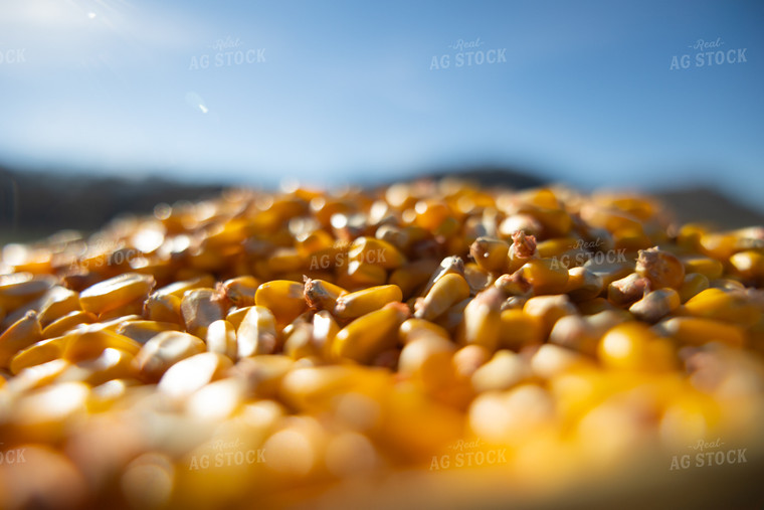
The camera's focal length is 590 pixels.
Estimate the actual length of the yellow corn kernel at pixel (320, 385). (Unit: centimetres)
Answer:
1.1cm
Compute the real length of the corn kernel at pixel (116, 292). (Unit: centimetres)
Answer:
1.3cm
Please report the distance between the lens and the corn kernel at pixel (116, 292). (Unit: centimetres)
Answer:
9.8cm
